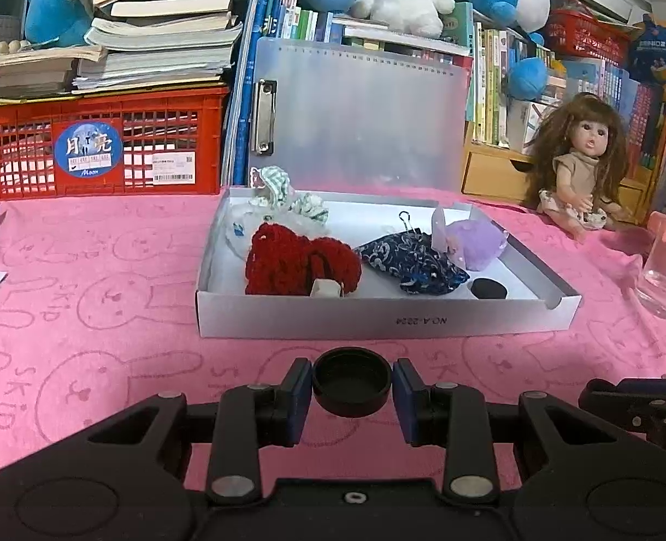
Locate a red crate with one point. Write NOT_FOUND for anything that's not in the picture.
(100,144)

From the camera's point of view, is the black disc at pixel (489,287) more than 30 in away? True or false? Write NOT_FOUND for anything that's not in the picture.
false

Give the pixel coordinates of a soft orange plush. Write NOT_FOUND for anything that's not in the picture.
NOT_FOUND

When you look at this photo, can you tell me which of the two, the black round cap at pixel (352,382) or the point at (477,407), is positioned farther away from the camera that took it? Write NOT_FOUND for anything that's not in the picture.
the black round cap at pixel (352,382)

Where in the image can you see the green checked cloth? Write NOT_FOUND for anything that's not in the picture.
(275,188)

